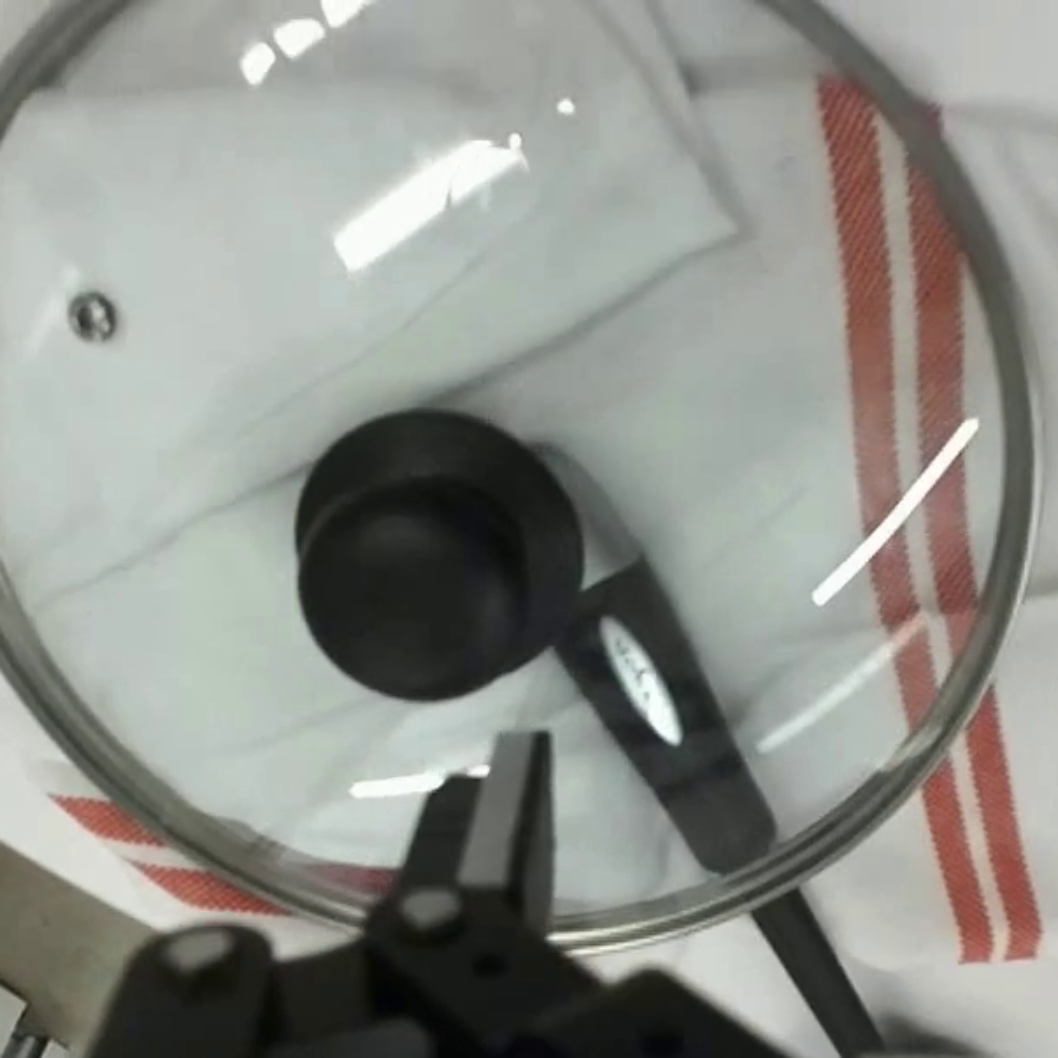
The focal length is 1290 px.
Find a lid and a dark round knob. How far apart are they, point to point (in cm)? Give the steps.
Lid: pixel (472, 365), depth ≈ 25.6 cm
Dark round knob: pixel (441, 546), depth ≈ 23.5 cm
Gap across the image ≈ 3.7 cm
Depth gap = 25.6 − 23.5 = 2.1 cm
Straight-line distance = √(gap across the image² + depth gap²) = √(3.7² + 2.1²) = 4.3 cm
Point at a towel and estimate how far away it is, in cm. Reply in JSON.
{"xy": [769, 383], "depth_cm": 27.3}
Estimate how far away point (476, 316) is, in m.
0.250
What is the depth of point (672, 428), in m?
0.281
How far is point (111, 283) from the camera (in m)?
0.254
